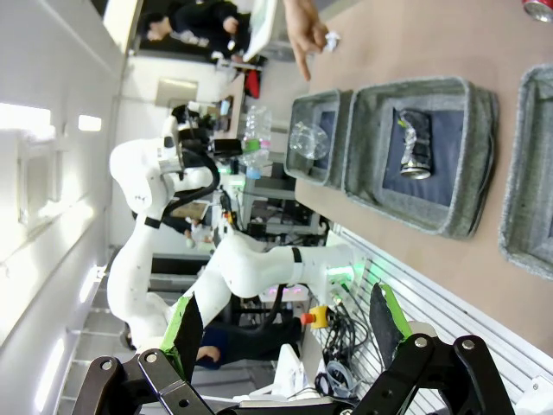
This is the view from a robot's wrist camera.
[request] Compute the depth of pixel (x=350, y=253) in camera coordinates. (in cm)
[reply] 94.6 cm.
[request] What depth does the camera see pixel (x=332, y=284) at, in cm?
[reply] 91.9 cm.
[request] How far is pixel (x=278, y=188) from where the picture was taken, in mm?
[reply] 2288 mm.
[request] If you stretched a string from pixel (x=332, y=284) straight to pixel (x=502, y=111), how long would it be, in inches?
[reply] 27.1 in.
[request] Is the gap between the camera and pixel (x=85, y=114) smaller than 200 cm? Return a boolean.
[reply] False
